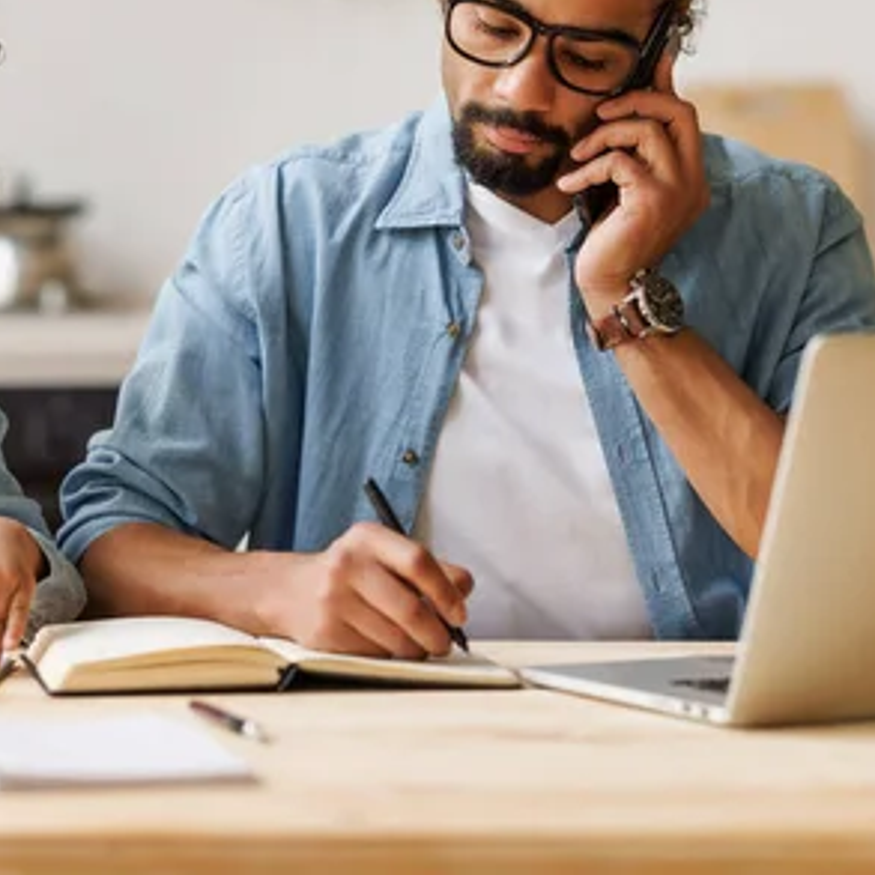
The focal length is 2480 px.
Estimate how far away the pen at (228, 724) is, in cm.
142.2
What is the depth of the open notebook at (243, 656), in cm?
155.7
